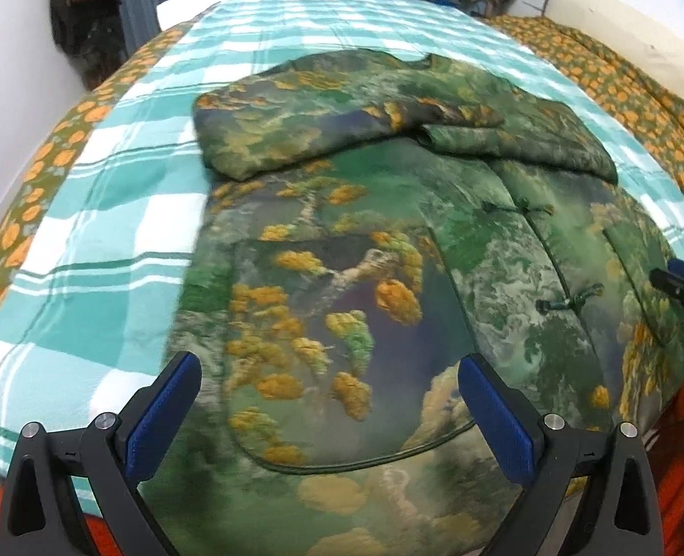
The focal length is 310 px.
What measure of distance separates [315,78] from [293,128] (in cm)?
13.0

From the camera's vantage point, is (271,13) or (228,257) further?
(271,13)

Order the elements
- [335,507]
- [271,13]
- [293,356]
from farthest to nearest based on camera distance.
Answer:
[271,13]
[293,356]
[335,507]

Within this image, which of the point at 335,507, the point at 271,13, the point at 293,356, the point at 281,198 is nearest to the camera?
the point at 335,507

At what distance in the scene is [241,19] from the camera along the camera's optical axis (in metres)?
0.68

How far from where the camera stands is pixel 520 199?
0.801 ft

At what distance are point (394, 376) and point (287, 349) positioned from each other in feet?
0.19

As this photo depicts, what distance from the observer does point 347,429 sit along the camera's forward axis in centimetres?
13.2

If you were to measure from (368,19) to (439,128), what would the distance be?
2.417ft

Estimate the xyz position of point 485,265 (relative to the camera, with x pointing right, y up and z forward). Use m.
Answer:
(0.100, 0.008, 0.198)

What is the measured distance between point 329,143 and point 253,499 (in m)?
0.27

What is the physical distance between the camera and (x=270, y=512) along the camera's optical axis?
0.346 feet

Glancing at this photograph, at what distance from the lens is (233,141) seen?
0.25 metres

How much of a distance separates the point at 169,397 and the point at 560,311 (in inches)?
9.14

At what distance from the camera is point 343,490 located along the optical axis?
11.4 cm

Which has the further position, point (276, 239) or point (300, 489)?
point (276, 239)

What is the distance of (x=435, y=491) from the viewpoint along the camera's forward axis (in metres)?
0.12

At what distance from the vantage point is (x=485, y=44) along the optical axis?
66.7 cm

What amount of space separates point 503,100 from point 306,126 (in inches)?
13.09

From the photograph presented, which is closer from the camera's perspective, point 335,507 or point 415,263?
point 335,507

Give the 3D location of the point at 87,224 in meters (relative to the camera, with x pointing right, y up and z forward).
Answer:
(-0.240, 0.050, 0.216)

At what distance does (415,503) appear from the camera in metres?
0.11

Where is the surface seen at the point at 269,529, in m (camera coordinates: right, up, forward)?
(-0.030, -0.113, 0.101)
